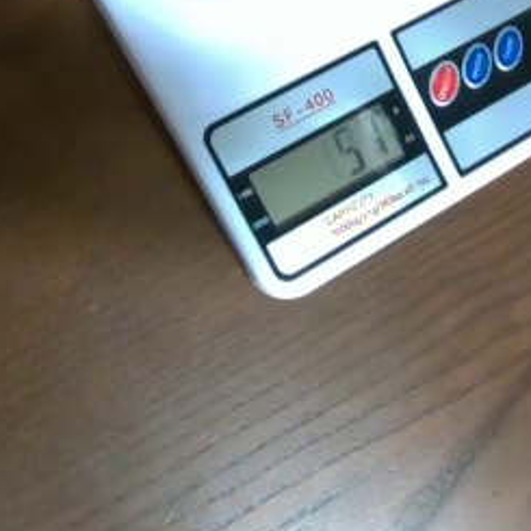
At full length, the display @ (352,152) measures close to five centimetres.
To fit around the display @ (352,152), the fingers should spread two centimetres.
Looking through the camera, the scale @ (360,85) is about twenty-three centimetres away.
